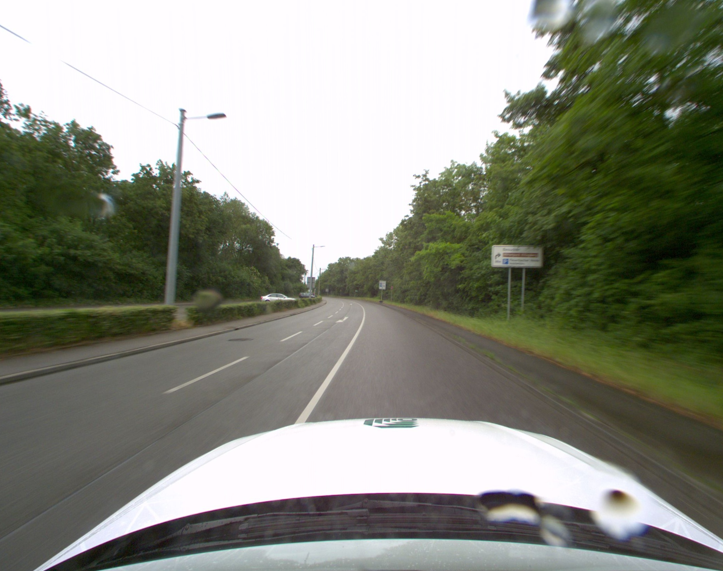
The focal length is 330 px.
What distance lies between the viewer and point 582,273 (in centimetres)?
1071

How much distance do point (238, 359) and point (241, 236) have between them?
233 feet

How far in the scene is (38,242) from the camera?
87.8ft

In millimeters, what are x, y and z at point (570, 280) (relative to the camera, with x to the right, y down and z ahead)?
(6905, -148, 10248)

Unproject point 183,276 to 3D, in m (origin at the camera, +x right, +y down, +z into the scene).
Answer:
(-23.17, -1.14, 45.08)

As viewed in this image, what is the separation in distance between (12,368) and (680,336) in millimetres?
13738

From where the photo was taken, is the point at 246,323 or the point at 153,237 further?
the point at 153,237

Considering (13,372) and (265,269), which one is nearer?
(13,372)

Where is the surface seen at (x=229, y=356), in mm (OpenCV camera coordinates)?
(-3307, 1796, 8567)

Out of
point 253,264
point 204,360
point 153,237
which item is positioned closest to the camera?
point 204,360

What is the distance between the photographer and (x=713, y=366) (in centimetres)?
534

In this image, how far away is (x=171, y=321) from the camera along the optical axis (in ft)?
43.6

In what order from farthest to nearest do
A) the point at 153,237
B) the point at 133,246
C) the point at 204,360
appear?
1. the point at 133,246
2. the point at 153,237
3. the point at 204,360

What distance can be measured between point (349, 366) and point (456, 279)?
17.6m

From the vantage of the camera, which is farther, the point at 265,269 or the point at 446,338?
the point at 265,269

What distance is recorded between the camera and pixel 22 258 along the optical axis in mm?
23663

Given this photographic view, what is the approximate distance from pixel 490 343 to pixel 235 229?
5789 cm

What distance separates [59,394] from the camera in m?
5.46

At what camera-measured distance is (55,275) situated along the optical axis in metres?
28.0

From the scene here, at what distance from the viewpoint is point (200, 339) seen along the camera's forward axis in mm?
12017

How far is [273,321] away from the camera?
66.7 ft

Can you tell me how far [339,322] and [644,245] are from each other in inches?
566

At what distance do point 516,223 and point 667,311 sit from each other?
36.4 feet
